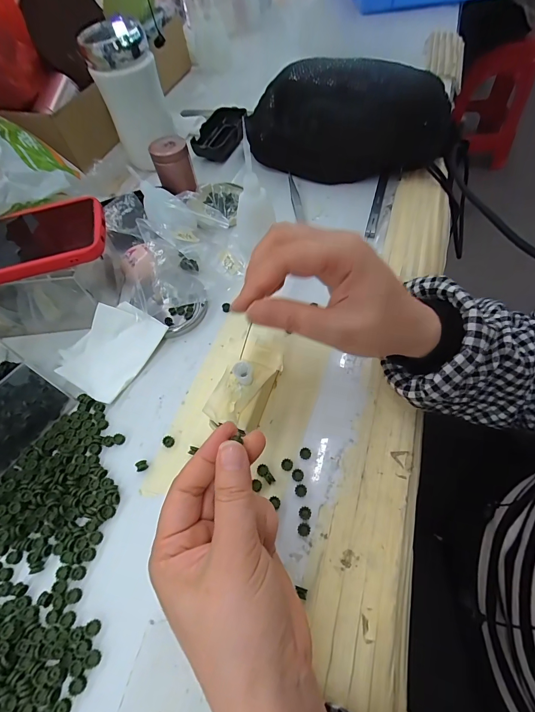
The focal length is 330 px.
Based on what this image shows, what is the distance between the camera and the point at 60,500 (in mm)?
252

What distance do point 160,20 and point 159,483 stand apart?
28.31 inches

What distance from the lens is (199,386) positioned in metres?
0.302

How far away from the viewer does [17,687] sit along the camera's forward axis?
201mm

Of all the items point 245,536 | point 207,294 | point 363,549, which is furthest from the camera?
point 207,294

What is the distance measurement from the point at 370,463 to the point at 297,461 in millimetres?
57

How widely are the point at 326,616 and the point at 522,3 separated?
1784mm

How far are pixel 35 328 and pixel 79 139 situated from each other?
304 millimetres

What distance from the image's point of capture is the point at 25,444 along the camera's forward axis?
286 mm

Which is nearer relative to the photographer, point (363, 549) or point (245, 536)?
point (245, 536)

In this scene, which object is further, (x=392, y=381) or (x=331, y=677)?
(x=392, y=381)

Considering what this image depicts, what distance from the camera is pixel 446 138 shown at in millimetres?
419

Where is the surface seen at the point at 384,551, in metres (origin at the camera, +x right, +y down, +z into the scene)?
(0.080, 0.134, 0.222)

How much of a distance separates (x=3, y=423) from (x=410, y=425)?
0.321 m

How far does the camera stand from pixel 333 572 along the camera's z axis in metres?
0.219

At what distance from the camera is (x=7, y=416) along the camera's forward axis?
0.270m

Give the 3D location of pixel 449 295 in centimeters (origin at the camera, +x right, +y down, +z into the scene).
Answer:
(13.2, -4.4, 23.8)

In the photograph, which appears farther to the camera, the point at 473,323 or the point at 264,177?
the point at 264,177

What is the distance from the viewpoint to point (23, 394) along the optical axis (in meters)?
0.289

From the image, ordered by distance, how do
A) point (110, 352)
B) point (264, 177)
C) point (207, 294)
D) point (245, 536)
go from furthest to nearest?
point (264, 177) → point (207, 294) → point (110, 352) → point (245, 536)

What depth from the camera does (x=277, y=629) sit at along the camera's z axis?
0.143 m

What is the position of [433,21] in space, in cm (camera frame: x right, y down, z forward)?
(41.0, -82.3, 82.3)

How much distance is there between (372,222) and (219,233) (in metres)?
0.176
